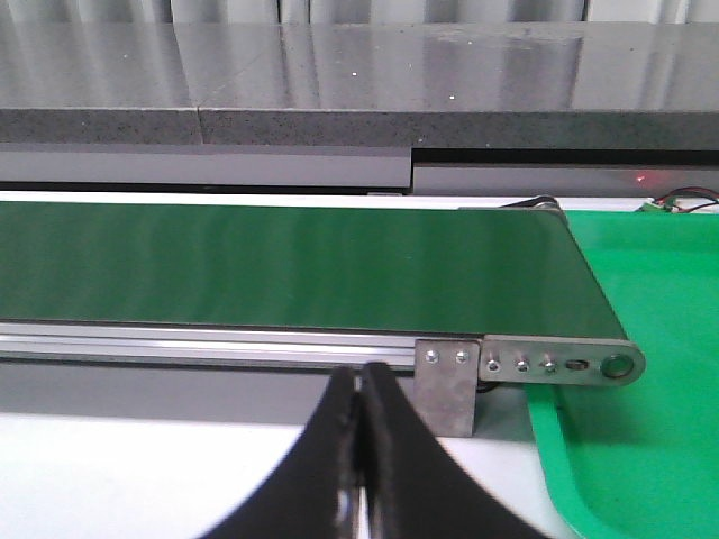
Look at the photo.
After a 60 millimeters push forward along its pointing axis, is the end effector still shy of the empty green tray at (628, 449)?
yes

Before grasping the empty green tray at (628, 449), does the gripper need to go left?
no

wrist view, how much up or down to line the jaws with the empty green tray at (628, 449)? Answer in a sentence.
Nudge it 132 millimeters down.

